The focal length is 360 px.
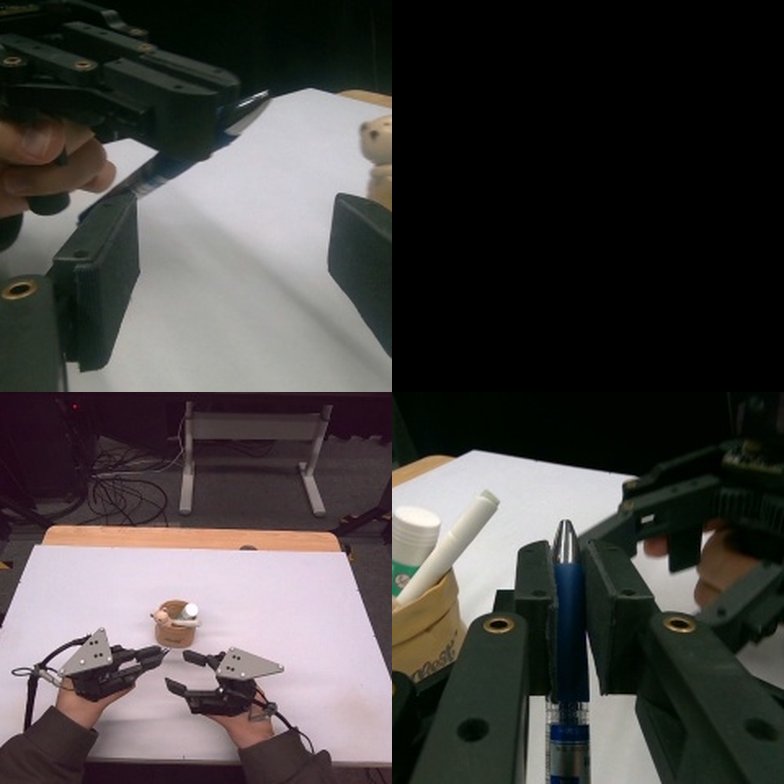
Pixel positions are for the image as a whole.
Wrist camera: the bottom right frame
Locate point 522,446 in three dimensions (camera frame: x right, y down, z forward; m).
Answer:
(-0.193, -0.410, 1.011)

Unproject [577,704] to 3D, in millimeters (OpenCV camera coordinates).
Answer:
(-3, 29, 89)

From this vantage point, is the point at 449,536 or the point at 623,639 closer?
the point at 623,639

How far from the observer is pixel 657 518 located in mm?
179

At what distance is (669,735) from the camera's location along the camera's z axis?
0.072m

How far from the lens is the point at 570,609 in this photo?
0.317 feet

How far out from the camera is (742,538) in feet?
0.651

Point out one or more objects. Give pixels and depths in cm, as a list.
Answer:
- white marker [453,546]: 17.7 cm
- holder [401,637]: 16.7 cm
- white tube [412,536]: 17.7 cm
- blue pen [568,613]: 9.6 cm

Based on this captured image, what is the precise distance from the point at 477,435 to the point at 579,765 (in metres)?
1.196

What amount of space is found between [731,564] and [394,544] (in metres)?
0.176

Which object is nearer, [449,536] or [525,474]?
[449,536]

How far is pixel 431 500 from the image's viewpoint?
436 mm

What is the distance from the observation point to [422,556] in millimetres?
185

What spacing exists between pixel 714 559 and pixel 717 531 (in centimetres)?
1.9

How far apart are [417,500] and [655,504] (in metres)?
0.370

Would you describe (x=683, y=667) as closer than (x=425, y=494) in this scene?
Yes

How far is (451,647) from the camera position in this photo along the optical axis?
0.202m

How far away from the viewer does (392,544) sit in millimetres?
180
